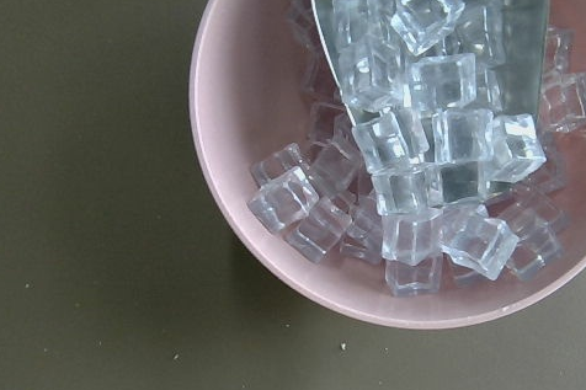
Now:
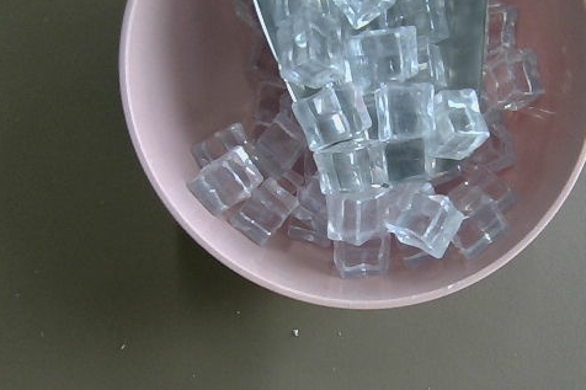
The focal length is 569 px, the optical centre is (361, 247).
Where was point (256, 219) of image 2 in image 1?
[311, 237]
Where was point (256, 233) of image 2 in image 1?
[311, 250]
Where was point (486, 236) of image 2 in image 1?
[539, 258]
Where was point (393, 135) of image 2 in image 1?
[451, 160]
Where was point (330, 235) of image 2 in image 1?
[384, 254]
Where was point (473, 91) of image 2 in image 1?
[529, 116]
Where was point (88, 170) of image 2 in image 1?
[146, 185]
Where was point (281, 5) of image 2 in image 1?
[343, 32]
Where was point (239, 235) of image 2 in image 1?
[295, 253]
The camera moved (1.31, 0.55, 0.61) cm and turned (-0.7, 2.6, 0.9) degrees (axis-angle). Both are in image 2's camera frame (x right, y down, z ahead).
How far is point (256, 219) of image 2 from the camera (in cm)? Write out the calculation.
Same point in image 1: (311, 237)
Lens distortion: small
With the camera's turn undone = (311, 237) rotated by (0.7, -2.6, -0.9) degrees = (285, 231)
Disparity in x = 285 - 256 = 29 px
Pixels from centre = 285 - 361 = -76 px
Depth = (focal length * move right - pixels from centre * move ahead) / disparity = (569 * 1.31 - (-76) * 0.61) / 29 = (745.39 - (-46.36)) / 29 = 791.75 / 29 = 27.3 cm
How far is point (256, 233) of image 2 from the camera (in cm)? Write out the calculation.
Same point in image 1: (311, 250)
Lens distortion: small
With the camera's turn undone = (311, 250) rotated by (0.7, -2.6, -0.9) degrees = (285, 244)
Disparity in x = 285 - 256 = 29 px
Pixels from centre = 285 - 361 = -76 px
Depth = (focal length * move right - pixels from centre * move ahead) / disparity = (569 * 1.31 - (-76) * 0.61) / 29 = (745.39 - (-46.36)) / 29 = 791.75 / 29 = 27.3 cm
